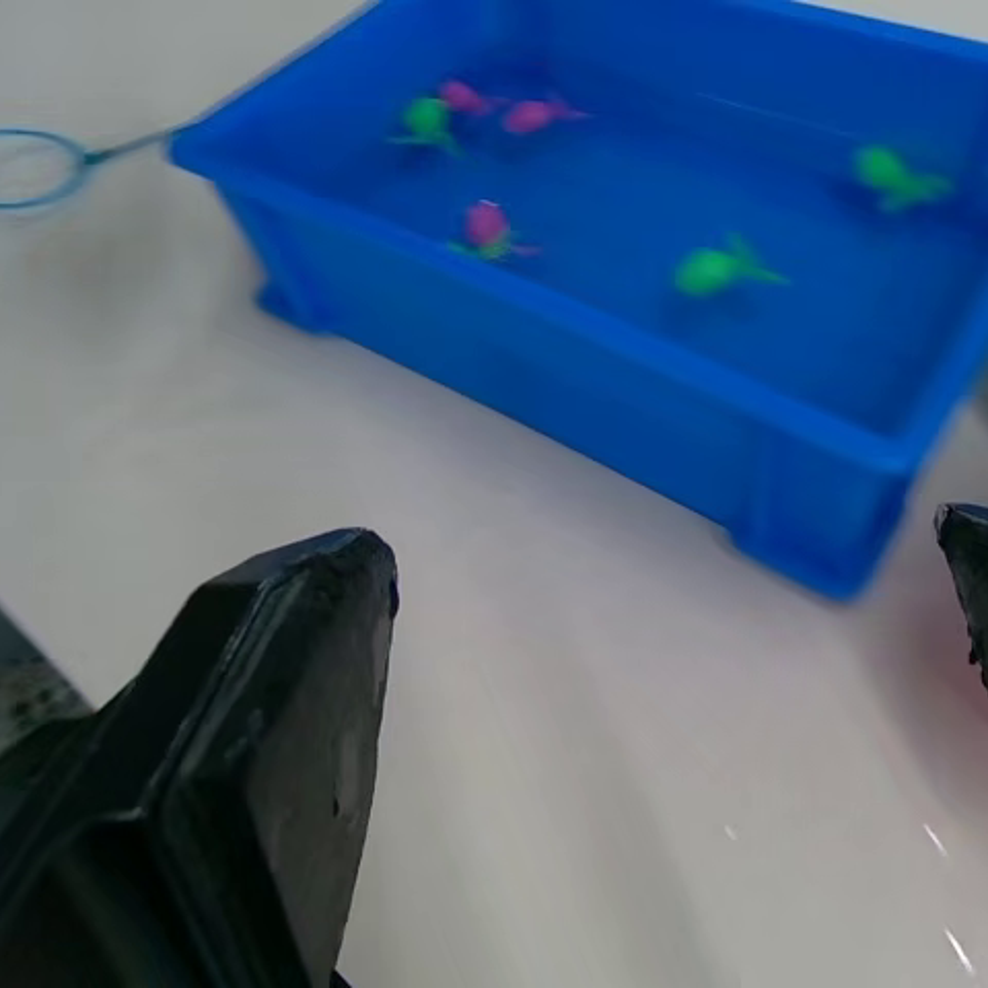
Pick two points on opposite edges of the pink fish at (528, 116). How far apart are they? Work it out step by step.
Actual size: about 3.4 cm
Endpoints: (502, 124), (569, 105)
Size in pixels = sqrt((569 - 502)^2 + (124 - 105)^2) = 70 px
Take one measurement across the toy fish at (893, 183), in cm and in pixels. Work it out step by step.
Actual size: about 3.2 cm
Endpoints: (854, 163), (925, 200)
Size in pixels = sqrt((925 - 854)^2 + (200 - 163)^2) = 80 px
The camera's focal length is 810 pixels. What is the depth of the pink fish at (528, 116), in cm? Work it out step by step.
Depth = focal length * actual size / size in pixels = 810 * 3.4 / 70 = 39.3 cm
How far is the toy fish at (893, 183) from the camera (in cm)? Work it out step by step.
Depth = focal length * actual size / size in pixels = 810 * 3.2 / 80 = 32.4 cm
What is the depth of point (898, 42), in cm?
30.3
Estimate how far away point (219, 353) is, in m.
0.35
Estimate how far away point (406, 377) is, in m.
0.33
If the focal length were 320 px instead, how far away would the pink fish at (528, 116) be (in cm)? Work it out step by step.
Depth = focal length * actual size / size in pixels = 320 * 3.4 / 70 = 15.5 cm
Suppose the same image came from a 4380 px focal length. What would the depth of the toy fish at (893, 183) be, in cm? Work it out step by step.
Depth = focal length * actual size / size in pixels = 4380 * 3.2 / 80 = 175.2 cm
